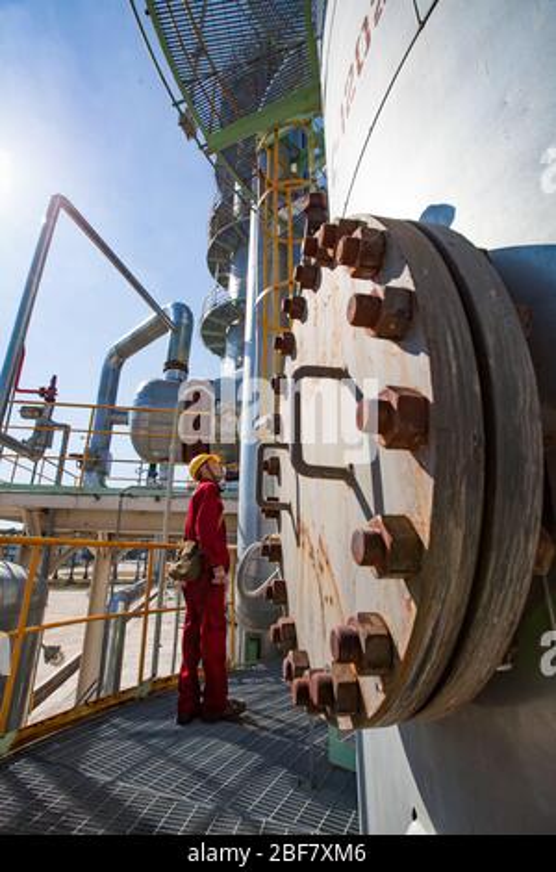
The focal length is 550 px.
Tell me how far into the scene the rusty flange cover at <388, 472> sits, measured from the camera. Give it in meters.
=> 1.044 m.
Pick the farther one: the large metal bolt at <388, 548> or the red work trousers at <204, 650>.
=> The red work trousers.
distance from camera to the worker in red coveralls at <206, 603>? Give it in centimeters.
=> 337.6 cm.
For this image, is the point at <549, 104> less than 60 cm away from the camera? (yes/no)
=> No.
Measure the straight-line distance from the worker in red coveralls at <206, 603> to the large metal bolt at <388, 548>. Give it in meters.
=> 2.664 m.
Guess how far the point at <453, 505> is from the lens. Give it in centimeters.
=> 92.2 cm.
